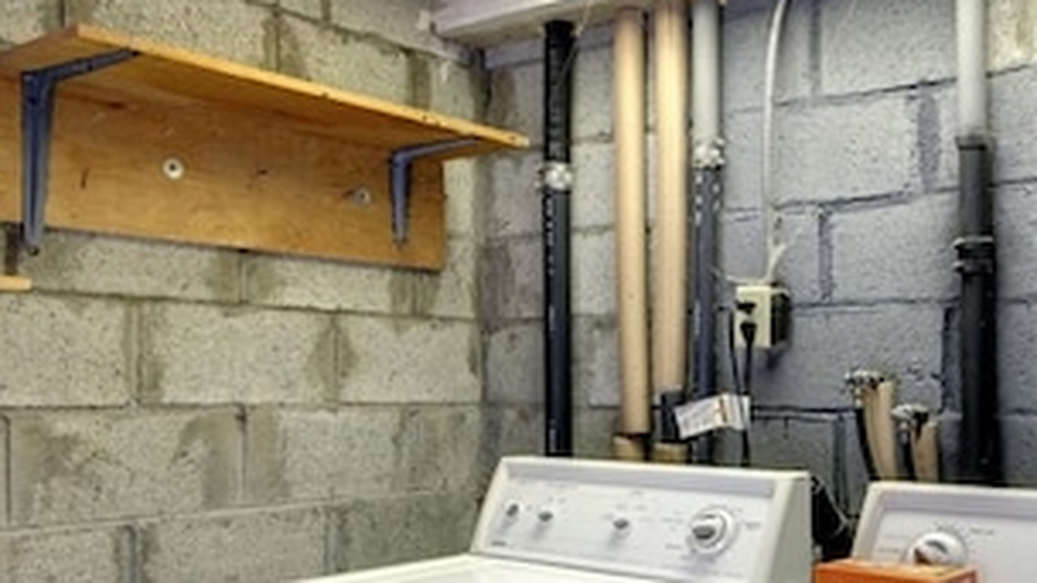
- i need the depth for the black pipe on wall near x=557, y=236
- That's 2.32 m.
